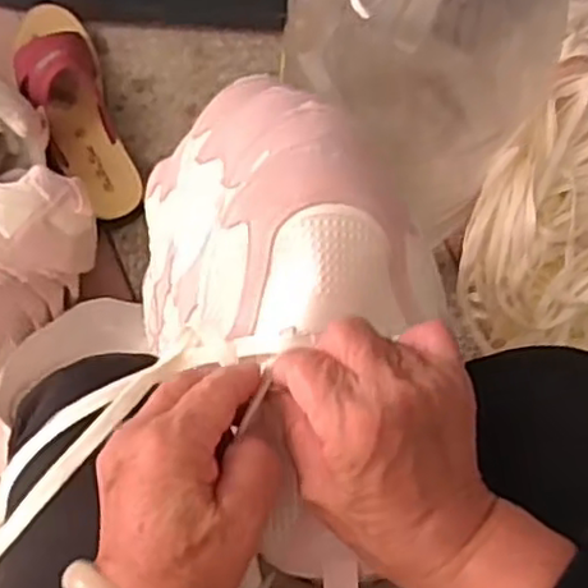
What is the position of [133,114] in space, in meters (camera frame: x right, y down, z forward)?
(-0.169, -0.180, 0.905)

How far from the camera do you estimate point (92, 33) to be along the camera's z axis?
89.0cm

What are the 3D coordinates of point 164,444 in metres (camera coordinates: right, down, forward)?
(-0.047, 0.055, 0.289)

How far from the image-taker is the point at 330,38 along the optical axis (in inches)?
24.04

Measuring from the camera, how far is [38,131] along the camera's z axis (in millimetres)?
783

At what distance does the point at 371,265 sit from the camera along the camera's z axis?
38.2 cm

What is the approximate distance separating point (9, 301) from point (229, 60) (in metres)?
0.361

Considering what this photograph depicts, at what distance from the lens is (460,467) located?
1.022 feet

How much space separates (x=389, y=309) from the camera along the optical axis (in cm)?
39.2

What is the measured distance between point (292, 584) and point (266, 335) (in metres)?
0.122

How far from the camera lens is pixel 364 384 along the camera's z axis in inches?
12.03

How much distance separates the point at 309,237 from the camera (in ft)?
1.209

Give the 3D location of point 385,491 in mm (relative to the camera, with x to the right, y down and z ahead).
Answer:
(34, 74, 293)

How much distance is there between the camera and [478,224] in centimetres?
67.8
